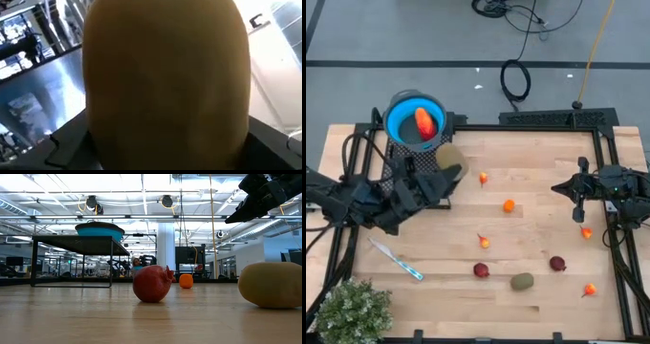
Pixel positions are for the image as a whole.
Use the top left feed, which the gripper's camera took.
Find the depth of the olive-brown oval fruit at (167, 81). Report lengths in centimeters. 7.2
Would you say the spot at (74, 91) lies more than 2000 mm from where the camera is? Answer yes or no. No.
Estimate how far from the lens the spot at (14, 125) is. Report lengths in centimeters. 111.6
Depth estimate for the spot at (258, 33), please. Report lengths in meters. 2.474
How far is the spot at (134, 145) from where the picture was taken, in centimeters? 7.7
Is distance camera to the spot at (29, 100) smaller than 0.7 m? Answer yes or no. No.
